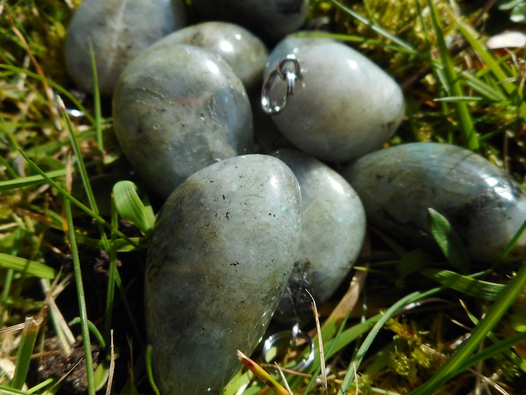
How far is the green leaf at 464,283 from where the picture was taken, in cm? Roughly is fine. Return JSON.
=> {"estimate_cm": 8}
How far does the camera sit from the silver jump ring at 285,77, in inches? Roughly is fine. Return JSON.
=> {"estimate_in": 4}
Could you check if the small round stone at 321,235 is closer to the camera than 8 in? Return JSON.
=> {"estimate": true}
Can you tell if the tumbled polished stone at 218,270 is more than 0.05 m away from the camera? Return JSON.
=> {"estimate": true}
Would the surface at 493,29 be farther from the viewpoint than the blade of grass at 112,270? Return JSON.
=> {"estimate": true}
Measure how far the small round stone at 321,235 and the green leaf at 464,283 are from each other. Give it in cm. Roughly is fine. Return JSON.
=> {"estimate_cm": 2}
